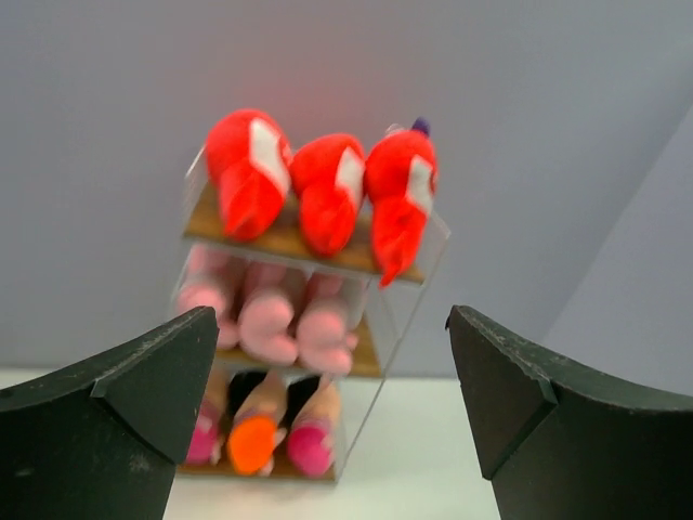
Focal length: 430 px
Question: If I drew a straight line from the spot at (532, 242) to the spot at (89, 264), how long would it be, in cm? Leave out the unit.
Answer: 83.1

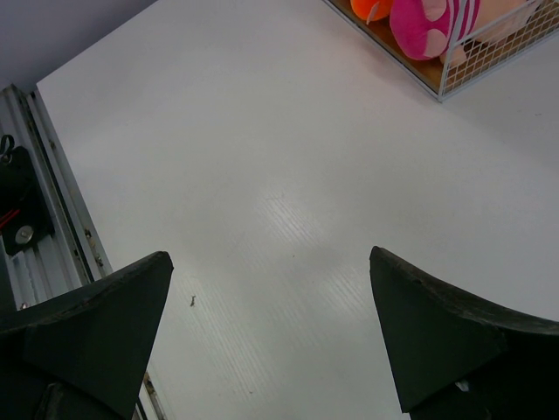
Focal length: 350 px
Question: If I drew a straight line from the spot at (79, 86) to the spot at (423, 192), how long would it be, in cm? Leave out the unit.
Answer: 61.0

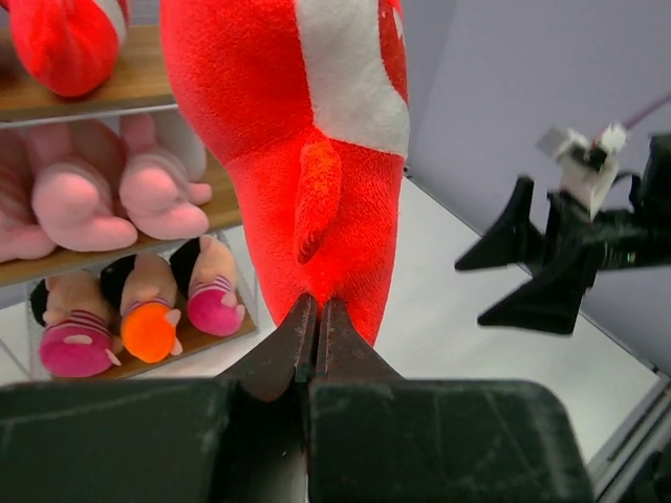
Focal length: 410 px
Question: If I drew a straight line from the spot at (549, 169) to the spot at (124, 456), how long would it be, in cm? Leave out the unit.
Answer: 89.9

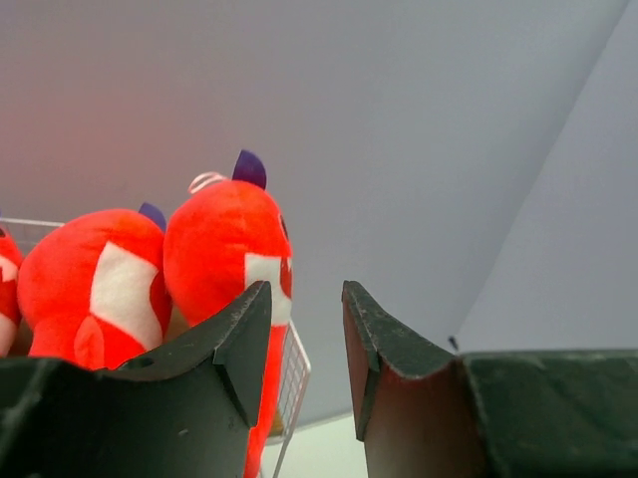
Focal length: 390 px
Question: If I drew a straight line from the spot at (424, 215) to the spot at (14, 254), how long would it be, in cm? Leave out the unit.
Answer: 53.9

